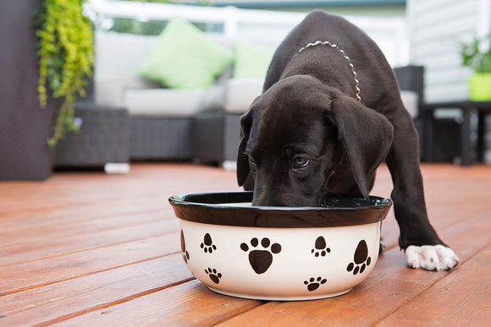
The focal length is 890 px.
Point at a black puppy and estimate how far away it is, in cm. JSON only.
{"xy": [336, 132], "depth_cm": 115.9}
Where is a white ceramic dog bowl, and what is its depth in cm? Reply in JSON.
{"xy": [279, 244], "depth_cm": 99.6}
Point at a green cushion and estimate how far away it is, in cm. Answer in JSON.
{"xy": [184, 57], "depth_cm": 395.1}
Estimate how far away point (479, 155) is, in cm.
422.6
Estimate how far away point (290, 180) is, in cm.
114.3
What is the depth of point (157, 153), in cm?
362.3
